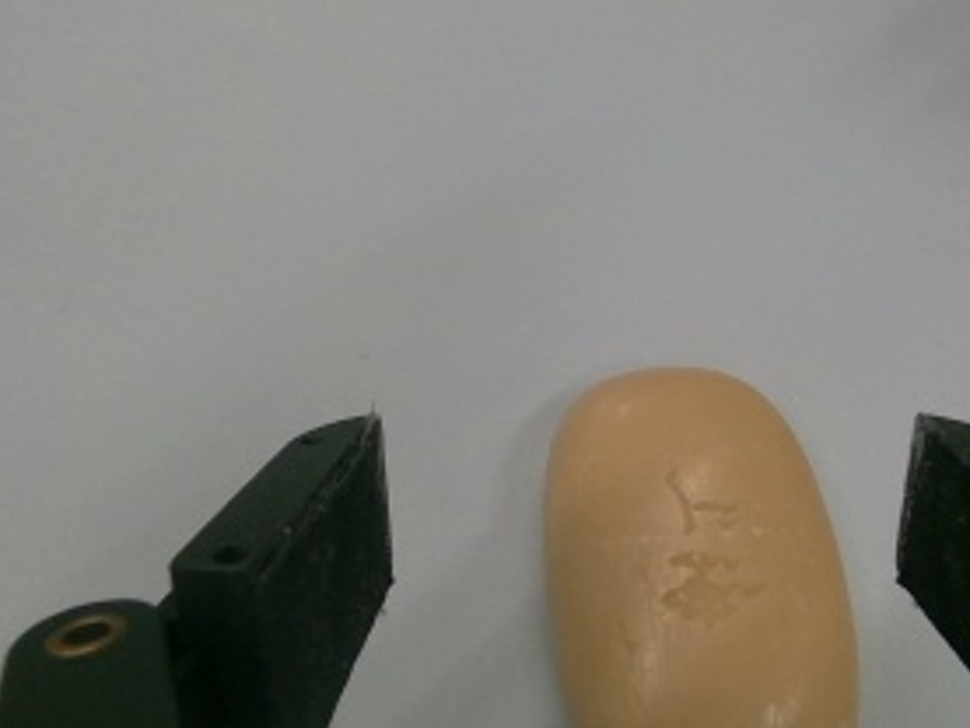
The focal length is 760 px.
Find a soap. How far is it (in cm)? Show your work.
Position in the image: (702, 610)
Edges: (550, 615), (842, 583)
Size in pixels = sqrt((842 - 550)^2 + (615 - 583)^2) = 294 px
Real size: about 5.6 cm
Depth = focal length * real size / size in pixels = 760 * 5.6 / 294 = 14.5 cm
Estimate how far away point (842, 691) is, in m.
0.136
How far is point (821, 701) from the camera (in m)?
0.134
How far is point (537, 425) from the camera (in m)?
0.181
